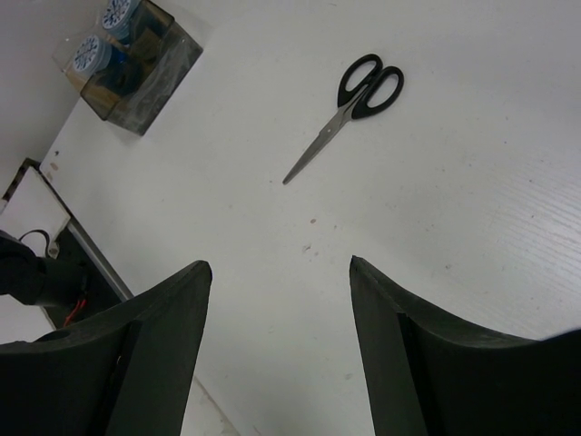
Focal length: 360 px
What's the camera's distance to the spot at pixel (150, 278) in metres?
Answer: Approx. 0.441 metres.
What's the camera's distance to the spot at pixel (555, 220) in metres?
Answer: Approx. 0.259 metres.
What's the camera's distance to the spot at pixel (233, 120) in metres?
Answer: Approx. 0.437 metres.
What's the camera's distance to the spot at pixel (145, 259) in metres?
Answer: Approx. 0.453 metres.
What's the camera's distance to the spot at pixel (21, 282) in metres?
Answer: Approx. 0.410 metres.
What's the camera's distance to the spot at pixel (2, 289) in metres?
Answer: Approx. 0.396 metres.
